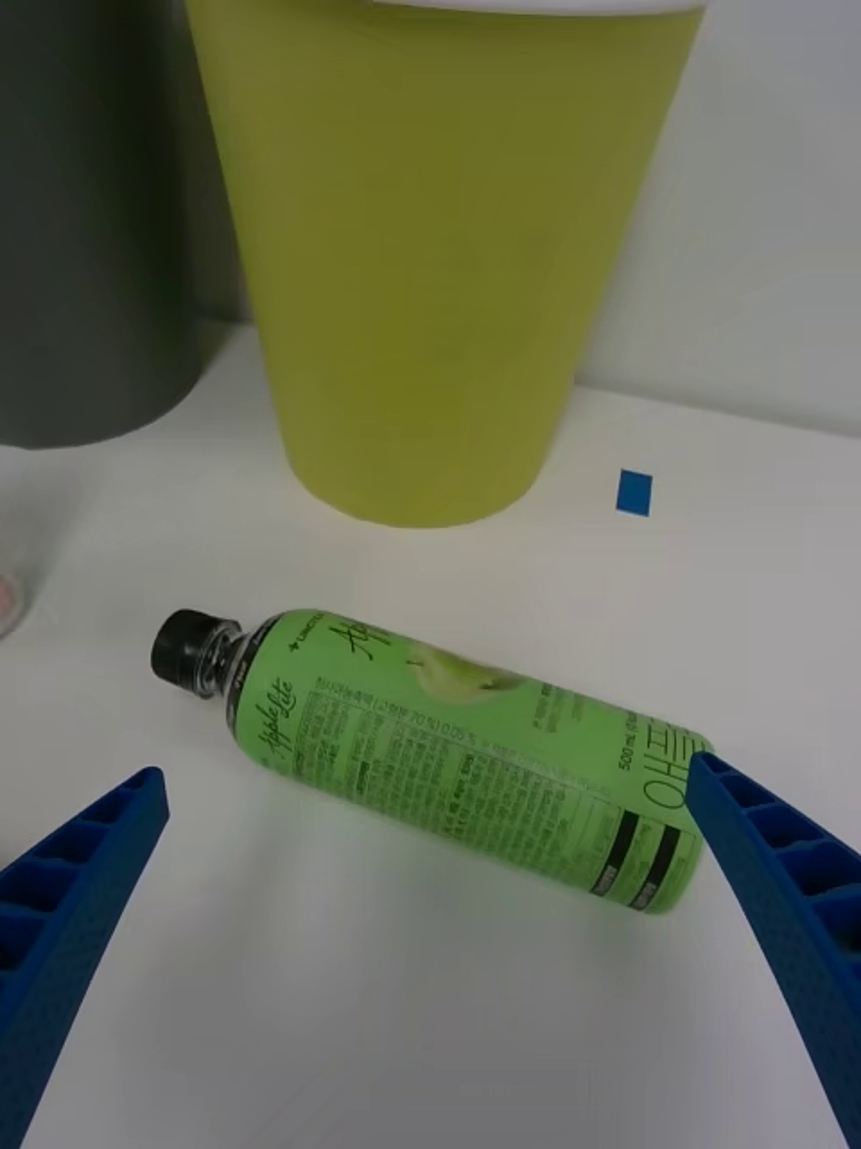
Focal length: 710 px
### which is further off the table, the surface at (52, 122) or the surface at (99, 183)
The surface at (52, 122)

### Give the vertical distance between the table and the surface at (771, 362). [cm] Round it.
4 centimeters

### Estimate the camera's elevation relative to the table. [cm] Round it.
27 centimeters

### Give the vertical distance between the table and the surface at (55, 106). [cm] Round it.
17 centimeters

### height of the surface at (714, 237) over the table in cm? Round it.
11 centimeters

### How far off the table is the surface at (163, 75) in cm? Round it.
17 centimeters

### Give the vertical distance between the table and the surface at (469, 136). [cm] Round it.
19 centimeters

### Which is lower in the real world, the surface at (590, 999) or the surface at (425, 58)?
The surface at (590, 999)

